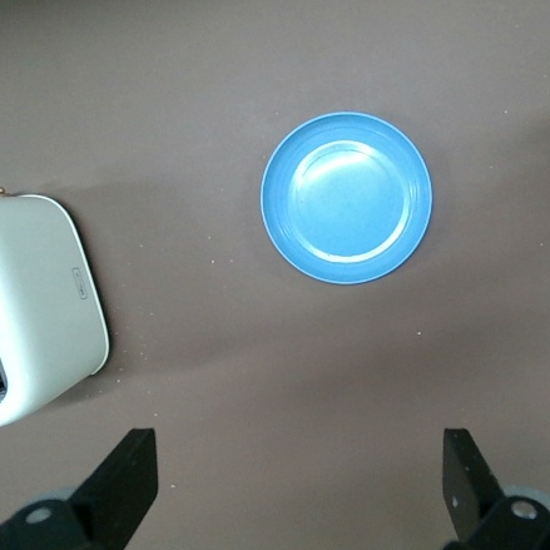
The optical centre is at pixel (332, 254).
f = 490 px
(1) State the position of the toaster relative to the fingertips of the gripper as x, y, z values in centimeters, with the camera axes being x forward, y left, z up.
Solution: [29.0, 29.2, 2.6]
